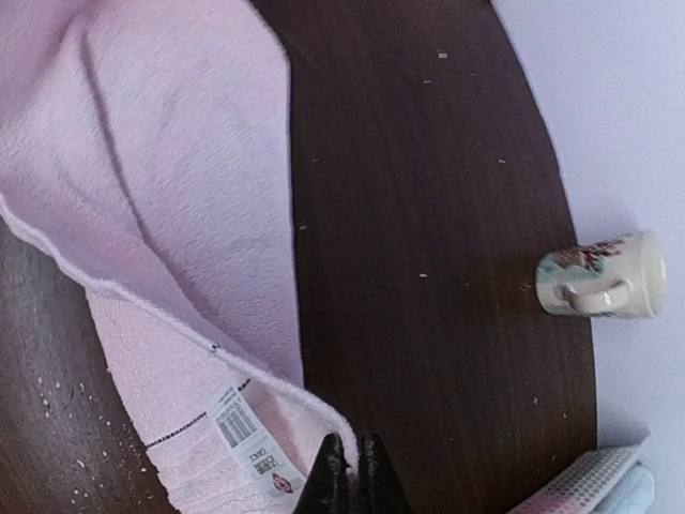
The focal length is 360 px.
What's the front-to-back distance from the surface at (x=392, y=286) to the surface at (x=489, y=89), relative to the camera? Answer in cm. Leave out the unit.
9.7
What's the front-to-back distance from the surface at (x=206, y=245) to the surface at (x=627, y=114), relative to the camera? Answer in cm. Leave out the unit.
10.2
